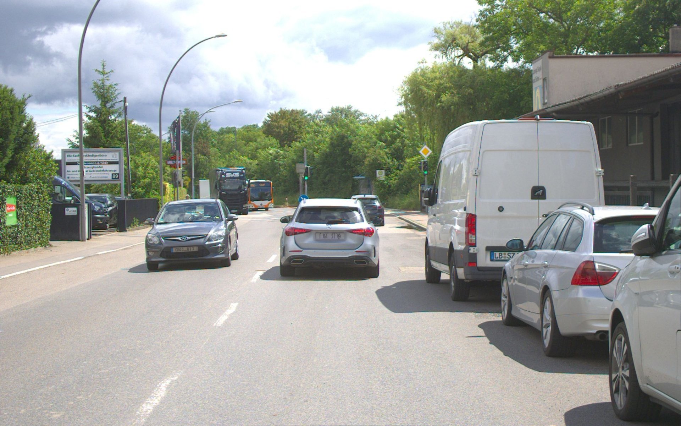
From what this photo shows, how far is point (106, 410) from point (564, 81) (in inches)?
2205

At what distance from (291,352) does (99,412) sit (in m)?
3.45

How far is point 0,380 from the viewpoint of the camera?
32.8 feet

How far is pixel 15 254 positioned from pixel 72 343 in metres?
20.6

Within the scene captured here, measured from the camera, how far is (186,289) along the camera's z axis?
19244 millimetres

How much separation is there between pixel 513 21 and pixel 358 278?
58592 mm

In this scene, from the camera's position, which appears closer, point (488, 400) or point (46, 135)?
point (488, 400)

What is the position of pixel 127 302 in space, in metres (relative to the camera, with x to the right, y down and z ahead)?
(-2.96, 1.31, 17.08)

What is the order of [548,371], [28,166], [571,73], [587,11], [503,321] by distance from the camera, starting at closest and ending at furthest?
1. [548,371]
2. [503,321]
3. [28,166]
4. [571,73]
5. [587,11]

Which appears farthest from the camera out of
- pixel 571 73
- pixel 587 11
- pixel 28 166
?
pixel 587 11

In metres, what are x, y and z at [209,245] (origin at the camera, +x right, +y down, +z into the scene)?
(-2.66, 0.75, 25.11)

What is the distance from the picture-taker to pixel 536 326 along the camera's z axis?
45.9ft

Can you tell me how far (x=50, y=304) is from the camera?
17473 mm

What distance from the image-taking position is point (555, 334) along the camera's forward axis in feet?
37.6

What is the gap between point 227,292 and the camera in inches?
721

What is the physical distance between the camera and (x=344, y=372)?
10293mm

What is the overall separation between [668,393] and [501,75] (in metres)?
69.8

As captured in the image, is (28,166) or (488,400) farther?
(28,166)

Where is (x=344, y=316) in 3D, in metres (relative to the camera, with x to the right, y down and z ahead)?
(0.08, 1.32, 14.97)

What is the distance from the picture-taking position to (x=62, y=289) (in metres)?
20.4

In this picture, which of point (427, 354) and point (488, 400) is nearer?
point (488, 400)

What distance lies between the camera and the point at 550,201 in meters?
16.2

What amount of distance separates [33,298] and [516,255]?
748 centimetres
